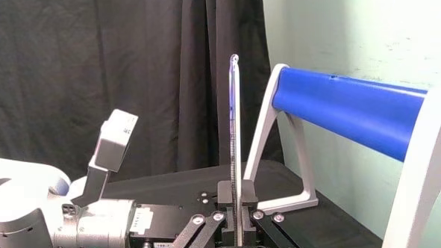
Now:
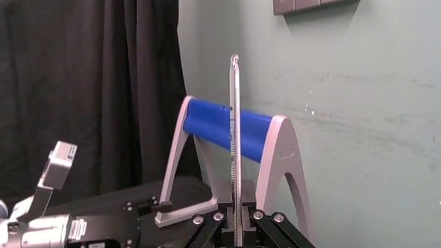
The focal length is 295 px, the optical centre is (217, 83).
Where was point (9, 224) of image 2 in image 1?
[64, 206]
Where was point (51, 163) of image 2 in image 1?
[102, 138]
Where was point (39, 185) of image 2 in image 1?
[91, 164]
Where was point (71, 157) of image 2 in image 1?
[128, 132]
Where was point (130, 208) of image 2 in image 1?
[205, 201]
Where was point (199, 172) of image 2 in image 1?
[281, 157]
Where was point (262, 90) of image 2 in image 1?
[367, 64]
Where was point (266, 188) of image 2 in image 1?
[417, 204]
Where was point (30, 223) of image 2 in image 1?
[88, 206]
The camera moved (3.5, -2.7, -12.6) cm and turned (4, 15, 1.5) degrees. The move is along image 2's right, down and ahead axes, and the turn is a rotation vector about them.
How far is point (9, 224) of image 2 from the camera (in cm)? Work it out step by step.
Match in image 1: (64, 206)
Lens distortion: small
Corrected for the turn = (64, 206) rotated by (-4, -15, -1.5) degrees = (-57, 266)
Parallax in x = -57 - 9 = -66 px
Pixels from centre = -57 - 217 = -274 px
Depth = (focal length × move right - pixels from centre × move ahead) / parallax = (295 × 3.5 - (-274) × (-12.6)) / (-66) = (1032.5 - 3452.4) / (-66) = -2419.9 / (-66) = 36.7 cm
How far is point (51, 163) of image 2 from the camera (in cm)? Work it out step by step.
Match in image 1: (102, 138)
Lens distortion: small
Corrected for the turn = (102, 138) rotated by (-4, -15, -1.5) degrees = (-1, 175)
Parallax in x = -1 - 51 = -52 px
Pixels from centre = -1 - 217 = -218 px
Depth = (focal length × move right - pixels from centre × move ahead) / parallax = (295 × 3.5 - (-218) × (-12.6)) / (-52) = (1032.5 - 2746.8) / (-52) = -1714.3 / (-52) = 33.0 cm
